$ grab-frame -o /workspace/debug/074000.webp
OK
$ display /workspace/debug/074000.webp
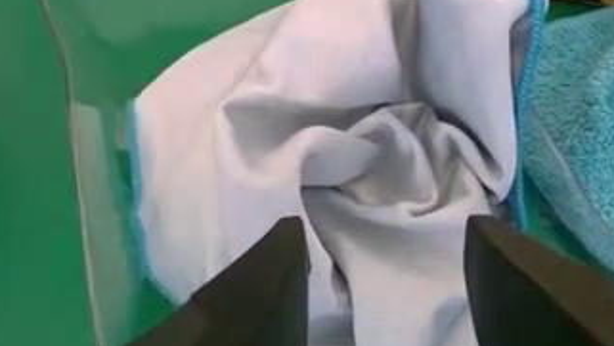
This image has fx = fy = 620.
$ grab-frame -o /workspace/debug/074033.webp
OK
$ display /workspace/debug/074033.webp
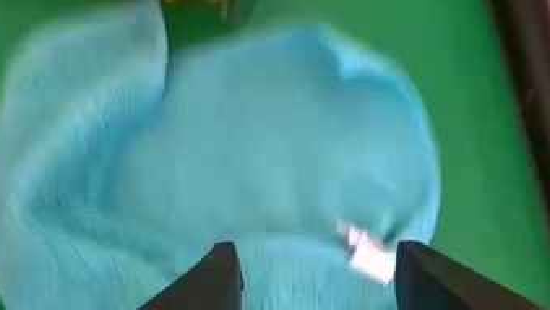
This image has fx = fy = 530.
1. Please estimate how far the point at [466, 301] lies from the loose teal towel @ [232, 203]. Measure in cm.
~15 centimeters
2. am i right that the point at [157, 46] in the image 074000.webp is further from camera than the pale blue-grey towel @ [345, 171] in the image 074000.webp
Yes
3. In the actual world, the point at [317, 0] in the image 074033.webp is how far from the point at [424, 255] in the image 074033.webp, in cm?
~19 centimeters
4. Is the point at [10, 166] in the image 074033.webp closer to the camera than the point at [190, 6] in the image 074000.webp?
Yes
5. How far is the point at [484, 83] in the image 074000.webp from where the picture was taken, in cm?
~23 centimeters
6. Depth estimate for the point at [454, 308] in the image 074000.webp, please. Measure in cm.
~22 centimeters
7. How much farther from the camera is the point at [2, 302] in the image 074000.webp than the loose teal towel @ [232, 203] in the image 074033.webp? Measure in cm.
8 centimeters
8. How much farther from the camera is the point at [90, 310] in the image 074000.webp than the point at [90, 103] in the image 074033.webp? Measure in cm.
10 centimeters
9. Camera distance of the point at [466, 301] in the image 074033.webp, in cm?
~8 centimeters
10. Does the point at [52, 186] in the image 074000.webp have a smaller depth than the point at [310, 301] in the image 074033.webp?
No
